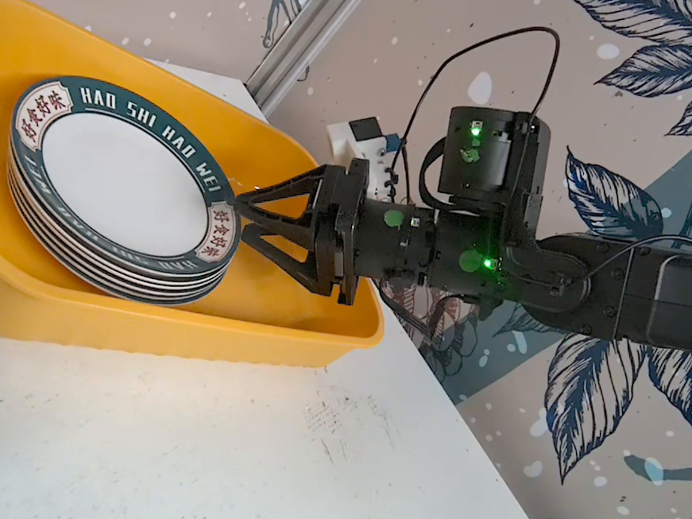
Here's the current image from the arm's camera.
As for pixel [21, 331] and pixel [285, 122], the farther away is pixel [285, 122].
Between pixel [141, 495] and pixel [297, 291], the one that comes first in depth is pixel [141, 495].
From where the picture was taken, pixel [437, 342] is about seven hundred forty-one millimetres away.
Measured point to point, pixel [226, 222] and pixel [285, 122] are four hundred two millimetres apart.
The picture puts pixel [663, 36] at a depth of five hundred seventy-three millimetres.
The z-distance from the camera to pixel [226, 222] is four hundred forty-seven millimetres.
